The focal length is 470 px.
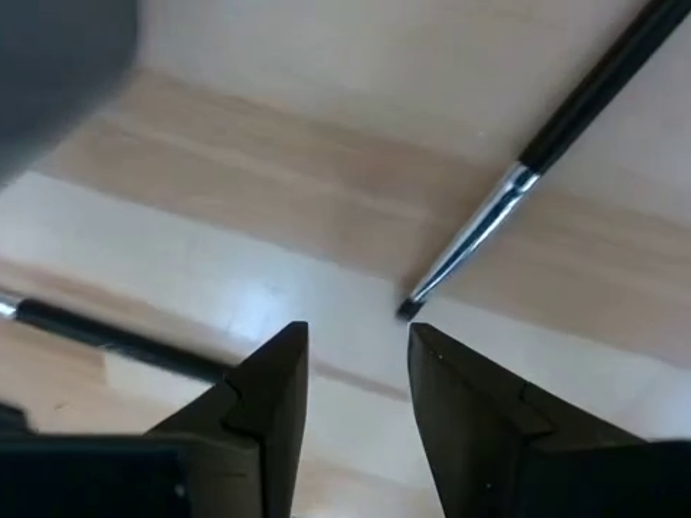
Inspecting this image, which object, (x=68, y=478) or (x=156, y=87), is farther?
(x=156, y=87)

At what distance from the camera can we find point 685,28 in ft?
0.259

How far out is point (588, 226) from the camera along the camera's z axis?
10.2cm

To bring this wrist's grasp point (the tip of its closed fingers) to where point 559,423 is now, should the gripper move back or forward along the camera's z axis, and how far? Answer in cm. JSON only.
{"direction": "back", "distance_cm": 4.7}

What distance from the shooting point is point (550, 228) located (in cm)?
10.3

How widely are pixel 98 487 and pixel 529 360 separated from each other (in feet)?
0.377

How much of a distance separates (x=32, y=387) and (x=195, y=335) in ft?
0.297

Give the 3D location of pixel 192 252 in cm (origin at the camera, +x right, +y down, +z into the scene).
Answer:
(-4.2, -0.2, 12.4)

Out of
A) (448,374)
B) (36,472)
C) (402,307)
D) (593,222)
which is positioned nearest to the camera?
(36,472)

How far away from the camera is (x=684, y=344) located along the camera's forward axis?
4.52 inches

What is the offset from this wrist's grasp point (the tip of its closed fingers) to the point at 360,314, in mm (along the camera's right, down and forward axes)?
(0, -4, 18)

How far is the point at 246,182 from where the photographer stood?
10.9 cm

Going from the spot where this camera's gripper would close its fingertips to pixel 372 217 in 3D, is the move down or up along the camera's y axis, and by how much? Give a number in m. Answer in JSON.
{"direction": "up", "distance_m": 0.028}

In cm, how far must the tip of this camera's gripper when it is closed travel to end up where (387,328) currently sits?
2.0

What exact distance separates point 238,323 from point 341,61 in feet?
0.264

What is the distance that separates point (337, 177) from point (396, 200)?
0.046 feet

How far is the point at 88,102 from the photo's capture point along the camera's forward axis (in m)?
0.098

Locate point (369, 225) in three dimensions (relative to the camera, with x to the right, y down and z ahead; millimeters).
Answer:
(5, -8, 110)

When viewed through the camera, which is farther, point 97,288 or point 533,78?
point 97,288

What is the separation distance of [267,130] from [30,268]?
0.311 ft

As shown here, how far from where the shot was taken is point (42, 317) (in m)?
0.150

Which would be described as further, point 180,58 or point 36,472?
point 180,58

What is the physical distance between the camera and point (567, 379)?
0.128 m

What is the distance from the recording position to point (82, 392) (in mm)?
175

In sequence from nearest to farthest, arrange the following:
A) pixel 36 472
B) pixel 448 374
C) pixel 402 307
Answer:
pixel 36 472 < pixel 448 374 < pixel 402 307

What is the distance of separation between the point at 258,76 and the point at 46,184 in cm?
6.9

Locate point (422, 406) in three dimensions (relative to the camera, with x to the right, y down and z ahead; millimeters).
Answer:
(15, 29, 93)
